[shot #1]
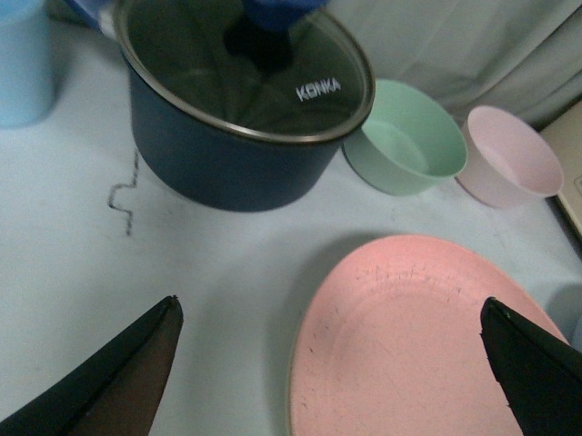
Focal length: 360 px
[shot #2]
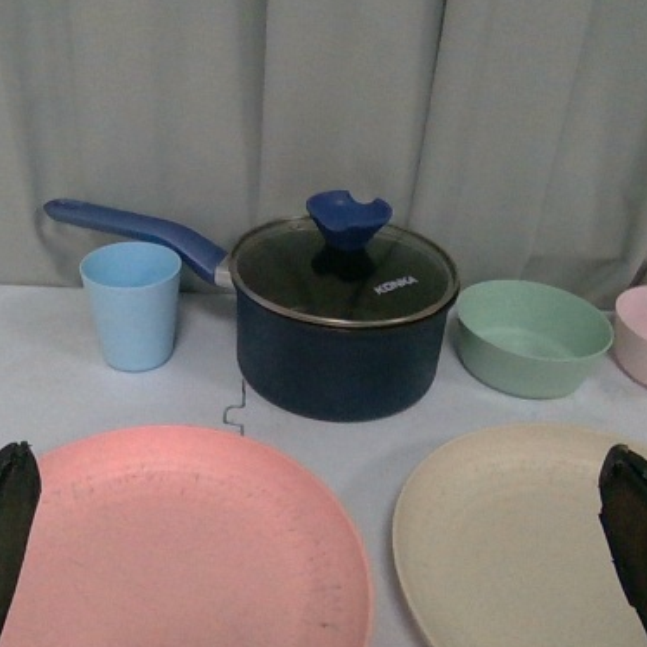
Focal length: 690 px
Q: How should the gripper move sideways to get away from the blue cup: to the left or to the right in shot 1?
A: right
